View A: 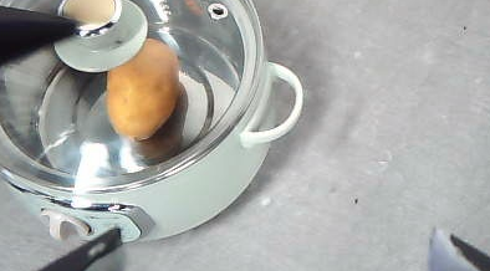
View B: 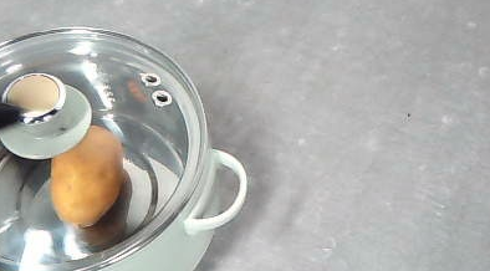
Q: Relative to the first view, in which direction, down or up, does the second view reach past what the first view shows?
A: Up.
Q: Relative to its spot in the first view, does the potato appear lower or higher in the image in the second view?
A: Lower.
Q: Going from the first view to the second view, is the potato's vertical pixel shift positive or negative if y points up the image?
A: Negative.
